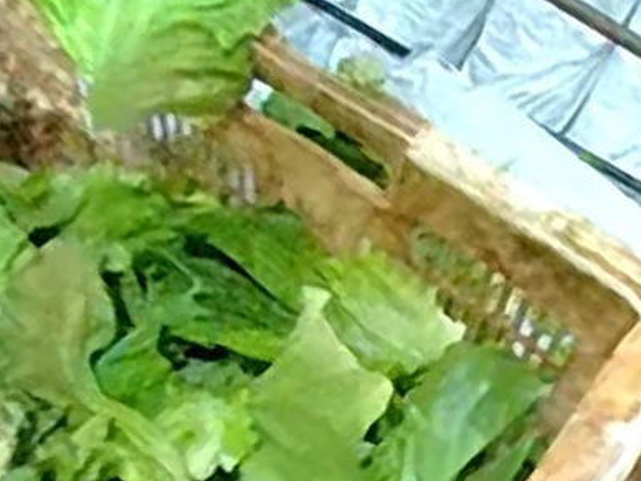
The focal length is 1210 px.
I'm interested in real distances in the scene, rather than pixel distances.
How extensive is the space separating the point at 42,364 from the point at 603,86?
64.5 centimetres

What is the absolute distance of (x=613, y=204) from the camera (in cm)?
101.1

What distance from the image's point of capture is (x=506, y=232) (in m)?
0.55

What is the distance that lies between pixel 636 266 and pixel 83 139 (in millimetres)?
389

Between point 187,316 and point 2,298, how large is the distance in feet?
0.30

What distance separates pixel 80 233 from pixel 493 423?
0.835 ft

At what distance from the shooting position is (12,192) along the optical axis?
0.74 m

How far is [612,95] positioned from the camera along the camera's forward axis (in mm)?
1070

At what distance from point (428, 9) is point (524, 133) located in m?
0.16

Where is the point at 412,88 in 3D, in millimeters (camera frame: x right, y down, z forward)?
(76, -126, 1001)

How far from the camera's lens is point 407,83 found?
1.00 m

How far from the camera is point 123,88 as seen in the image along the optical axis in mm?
595

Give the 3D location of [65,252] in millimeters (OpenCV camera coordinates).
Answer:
(-134, 6, 647)

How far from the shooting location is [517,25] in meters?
1.10

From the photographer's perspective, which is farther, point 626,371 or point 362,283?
point 362,283

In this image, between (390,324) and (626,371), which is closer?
(626,371)

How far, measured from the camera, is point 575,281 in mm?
540

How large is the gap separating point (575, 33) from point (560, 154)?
14.0 cm

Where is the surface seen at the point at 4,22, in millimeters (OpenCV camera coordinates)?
(-173, -119, 676)

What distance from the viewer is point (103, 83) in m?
0.60
